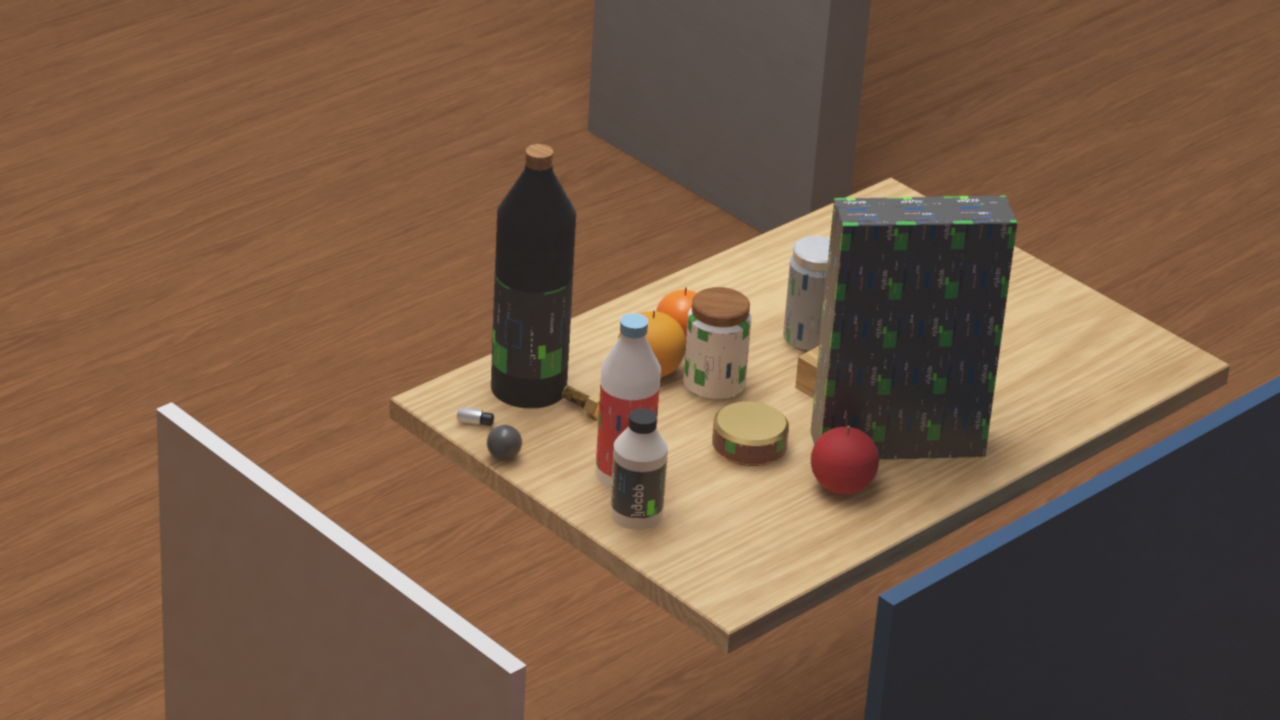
- nearer of the box at <914, 322> and the surface at <894, 190>: The box at <914, 322>.
- the bolt at <583, 401> observed depth: 12.3 ft.
- distance from camera to the surface at <551, 343>: 12.2 ft.
- viewer distance to the surface at <893, 448>: 12.2 ft.
- the can at <750, 433> distance to camera: 12.1 ft.
